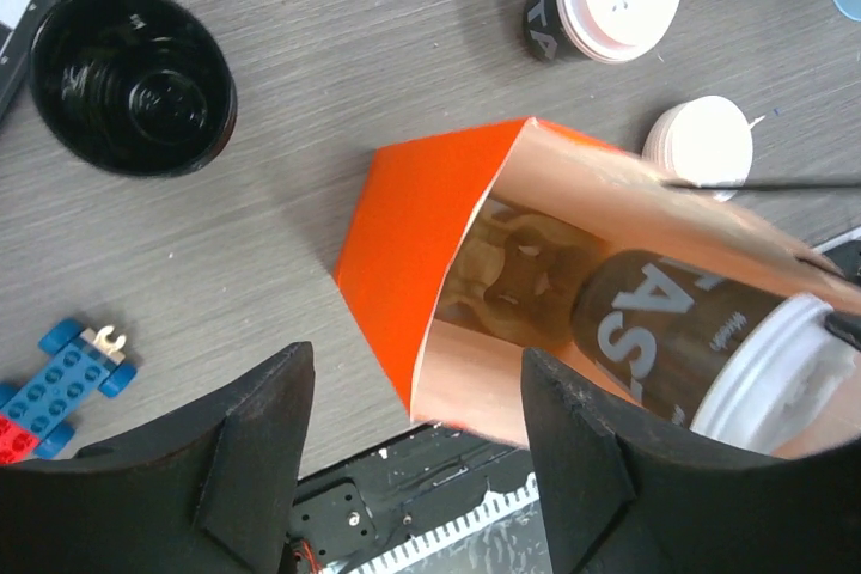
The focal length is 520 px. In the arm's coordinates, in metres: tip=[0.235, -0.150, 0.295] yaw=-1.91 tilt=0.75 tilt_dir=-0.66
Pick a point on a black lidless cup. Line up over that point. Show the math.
Black lidless cup: pixel (134, 85)
Spot straight below the gripper: (320, 256)
Gap right in the picture: about -0.116 m
Gap up in the picture: about 0.114 m
Picture right, in the arm's axes = (cos(yaw), sin(yaw)) = (cos(-1.91), sin(-1.91)) = (-0.333, -0.943)
Picture up, in the arm's axes = (-sin(yaw), cos(yaw)) = (0.943, -0.333)
Move = gap right * picture right + gap up * picture up = -0.116 * (-0.333, -0.943) + 0.114 * (0.943, -0.333) = (0.146, 0.071) m
Goal = tip + move = (0.235, -0.150) + (0.146, 0.071) = (0.381, -0.079) m
Length of the move = sqrt(0.146^2 + 0.071^2) = 0.162 m
Lined up before moving (within 0.02 m)? 0.162 >= 0.02, so no
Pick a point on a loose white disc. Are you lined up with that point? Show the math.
Loose white disc: pixel (701, 141)
Spot straight below the gripper: (320, 256)
Gap right in the picture: about 0.320 m
Gap up in the picture: about 0.096 m
Picture right, in the arm's axes = (cos(yaw), sin(yaw)) = (cos(-1.91), sin(-1.91)) = (-0.333, -0.943)
Picture up, in the arm's axes = (-sin(yaw), cos(yaw)) = (0.943, -0.333)
Move = gap right * picture right + gap up * picture up = 0.320 * (-0.333, -0.943) + 0.096 * (0.943, -0.333) = (-0.016, -0.334) m
Goal = tip + move = (0.235, -0.150) + (-0.016, -0.334) = (0.219, -0.484) m
Length of the move = sqrt((-0.016)^2 + (-0.334)^2) = 0.334 m
Lined up (within 0.02 m)? 0.334 >= 0.02, so no
